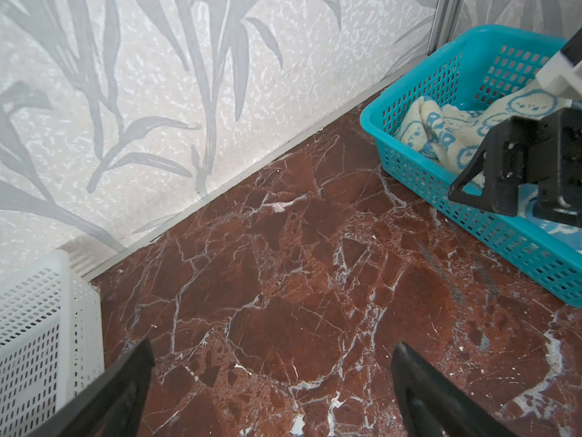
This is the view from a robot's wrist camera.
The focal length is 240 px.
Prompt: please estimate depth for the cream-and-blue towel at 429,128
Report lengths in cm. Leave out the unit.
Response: 33.8

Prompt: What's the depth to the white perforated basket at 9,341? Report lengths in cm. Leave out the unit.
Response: 40.2

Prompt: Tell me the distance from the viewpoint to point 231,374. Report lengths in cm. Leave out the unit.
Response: 33.2

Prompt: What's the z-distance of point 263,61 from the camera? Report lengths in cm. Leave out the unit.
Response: 41.2

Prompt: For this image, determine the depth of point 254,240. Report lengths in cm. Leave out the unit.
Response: 42.4

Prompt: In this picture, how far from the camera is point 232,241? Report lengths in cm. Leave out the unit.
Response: 43.2

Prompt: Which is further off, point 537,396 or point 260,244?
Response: point 260,244

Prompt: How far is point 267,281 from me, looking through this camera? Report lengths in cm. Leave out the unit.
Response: 38.4

